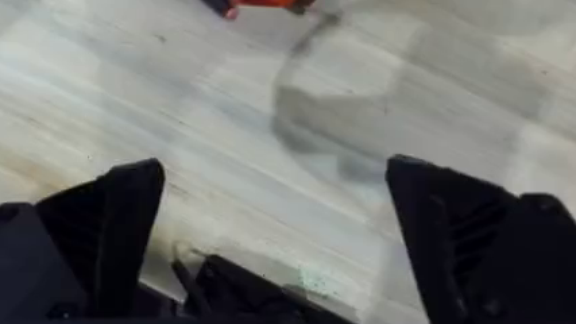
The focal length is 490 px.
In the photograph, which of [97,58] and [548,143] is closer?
[548,143]

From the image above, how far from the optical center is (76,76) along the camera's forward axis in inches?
17.44

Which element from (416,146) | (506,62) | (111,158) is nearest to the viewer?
(506,62)

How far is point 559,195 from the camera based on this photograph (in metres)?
0.419

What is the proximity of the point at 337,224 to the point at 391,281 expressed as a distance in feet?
0.242

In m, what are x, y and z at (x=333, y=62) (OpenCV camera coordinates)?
(0.038, -0.083, 0.409)

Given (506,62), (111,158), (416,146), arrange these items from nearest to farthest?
(506,62), (416,146), (111,158)

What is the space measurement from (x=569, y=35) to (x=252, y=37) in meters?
0.247

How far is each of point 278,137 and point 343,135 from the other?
5.7 cm

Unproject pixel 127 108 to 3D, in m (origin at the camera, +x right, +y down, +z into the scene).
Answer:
(-0.148, -0.049, 0.447)

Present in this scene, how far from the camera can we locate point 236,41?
41.4 cm

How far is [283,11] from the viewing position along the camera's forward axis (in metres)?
0.401

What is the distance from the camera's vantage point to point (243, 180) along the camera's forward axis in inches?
17.88

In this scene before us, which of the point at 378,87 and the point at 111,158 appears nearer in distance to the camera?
the point at 378,87

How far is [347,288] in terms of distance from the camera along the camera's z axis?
1.556 ft

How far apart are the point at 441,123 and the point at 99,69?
30.4cm

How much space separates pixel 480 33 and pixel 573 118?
101 millimetres

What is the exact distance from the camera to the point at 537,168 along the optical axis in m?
0.414

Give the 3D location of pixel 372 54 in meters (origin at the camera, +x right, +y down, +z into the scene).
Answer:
(0.069, -0.088, 0.403)

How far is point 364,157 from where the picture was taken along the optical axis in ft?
1.416

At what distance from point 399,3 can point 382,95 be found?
7.5 centimetres

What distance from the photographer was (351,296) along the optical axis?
1.563 ft

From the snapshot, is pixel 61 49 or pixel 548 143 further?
pixel 61 49
